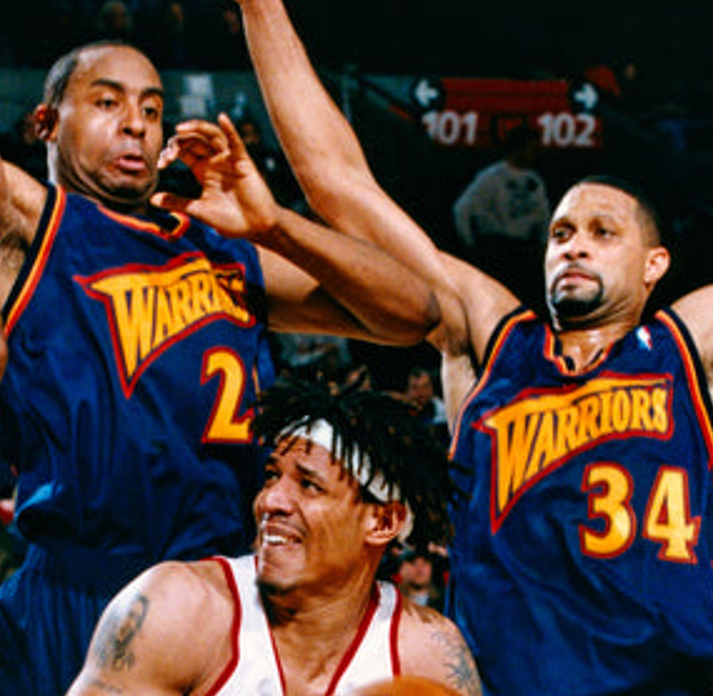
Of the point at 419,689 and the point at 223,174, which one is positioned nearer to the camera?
the point at 419,689

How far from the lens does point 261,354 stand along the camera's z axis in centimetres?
446

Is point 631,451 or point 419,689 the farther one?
point 631,451

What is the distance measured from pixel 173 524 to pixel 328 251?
673 millimetres

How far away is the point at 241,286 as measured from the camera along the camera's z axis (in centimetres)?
451

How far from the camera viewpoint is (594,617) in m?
4.25

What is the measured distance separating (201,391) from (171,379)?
0.24 ft

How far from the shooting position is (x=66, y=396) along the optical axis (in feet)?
13.7

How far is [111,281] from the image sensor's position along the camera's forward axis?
4.30 m

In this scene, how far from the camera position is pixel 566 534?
14.1 feet

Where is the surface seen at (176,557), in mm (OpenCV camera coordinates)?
(-377, 437, 4187)

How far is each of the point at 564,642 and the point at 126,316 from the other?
1.15m

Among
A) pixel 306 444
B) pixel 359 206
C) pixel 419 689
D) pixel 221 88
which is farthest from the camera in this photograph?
pixel 221 88

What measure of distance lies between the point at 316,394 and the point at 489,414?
0.66 metres

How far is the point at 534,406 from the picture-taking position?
445 centimetres

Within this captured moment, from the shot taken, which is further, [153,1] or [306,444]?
[153,1]

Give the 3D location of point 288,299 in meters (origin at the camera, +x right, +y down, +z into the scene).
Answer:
(-0.15, -0.11, 4.60)

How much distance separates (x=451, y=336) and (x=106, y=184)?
2.89ft

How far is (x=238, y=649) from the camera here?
142 inches

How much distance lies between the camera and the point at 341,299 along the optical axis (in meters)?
4.44

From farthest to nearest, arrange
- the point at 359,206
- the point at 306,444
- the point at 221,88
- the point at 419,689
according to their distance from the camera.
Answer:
the point at 221,88
the point at 359,206
the point at 306,444
the point at 419,689

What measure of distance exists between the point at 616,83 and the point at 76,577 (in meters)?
11.7

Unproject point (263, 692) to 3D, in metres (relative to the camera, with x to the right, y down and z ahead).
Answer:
(-0.17, 0.62, 3.61)
